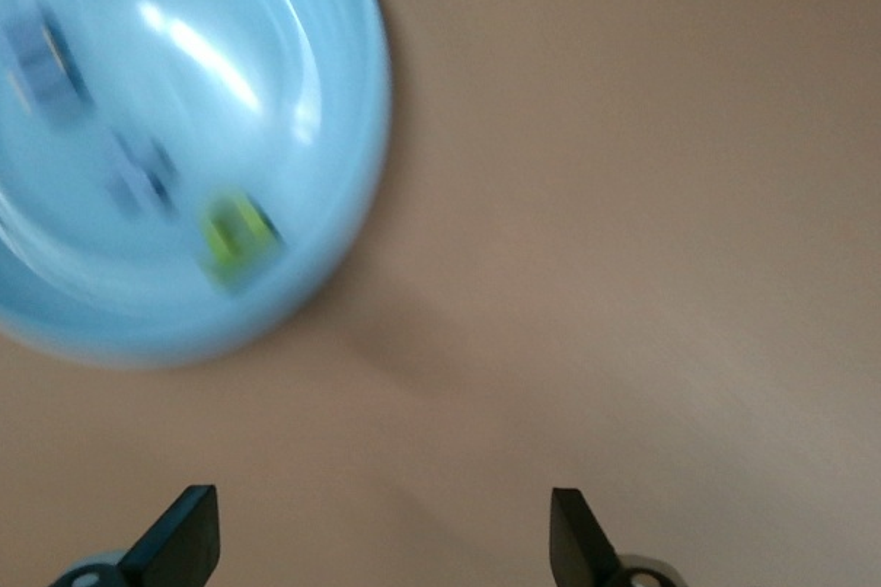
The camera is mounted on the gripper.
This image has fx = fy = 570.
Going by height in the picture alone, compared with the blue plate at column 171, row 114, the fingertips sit lower.
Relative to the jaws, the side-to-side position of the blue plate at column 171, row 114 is 86 millimeters left.
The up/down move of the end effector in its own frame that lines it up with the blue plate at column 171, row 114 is 132 millimeters up.
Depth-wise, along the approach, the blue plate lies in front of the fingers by 65 millimeters.
